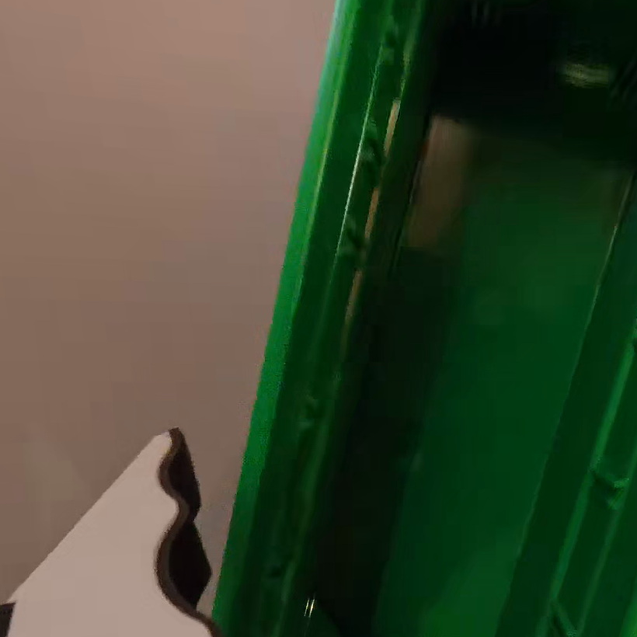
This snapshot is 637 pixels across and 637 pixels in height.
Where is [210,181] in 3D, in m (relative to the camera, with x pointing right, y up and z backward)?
(-0.044, 0.057, -0.322)

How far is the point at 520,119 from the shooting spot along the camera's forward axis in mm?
245

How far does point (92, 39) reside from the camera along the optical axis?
33.5 cm

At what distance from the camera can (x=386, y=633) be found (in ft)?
0.808

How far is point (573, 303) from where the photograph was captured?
0.791 ft

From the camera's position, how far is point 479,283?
24.8cm

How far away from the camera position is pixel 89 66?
33.5 centimetres

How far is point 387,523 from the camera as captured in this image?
24.9 centimetres

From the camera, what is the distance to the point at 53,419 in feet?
1.075

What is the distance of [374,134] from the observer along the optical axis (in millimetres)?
187
